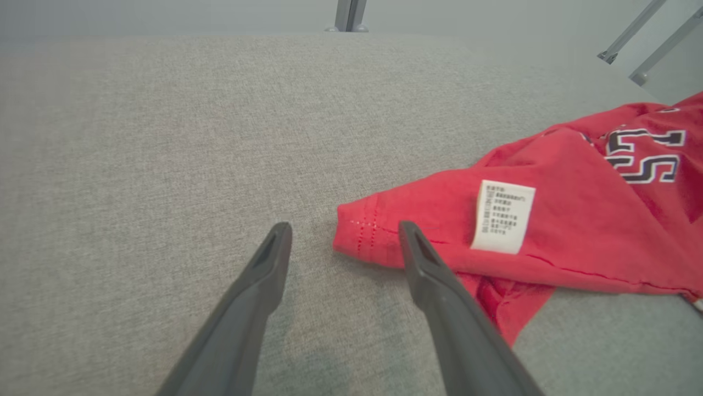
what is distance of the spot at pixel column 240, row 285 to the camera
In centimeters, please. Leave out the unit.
7.6
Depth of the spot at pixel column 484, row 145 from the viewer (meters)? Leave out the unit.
0.219
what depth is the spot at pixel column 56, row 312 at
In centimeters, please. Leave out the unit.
10.6
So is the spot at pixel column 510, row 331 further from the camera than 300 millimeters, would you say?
no
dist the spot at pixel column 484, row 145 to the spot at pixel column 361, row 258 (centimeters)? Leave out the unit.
16.1
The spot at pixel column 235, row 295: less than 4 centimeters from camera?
no
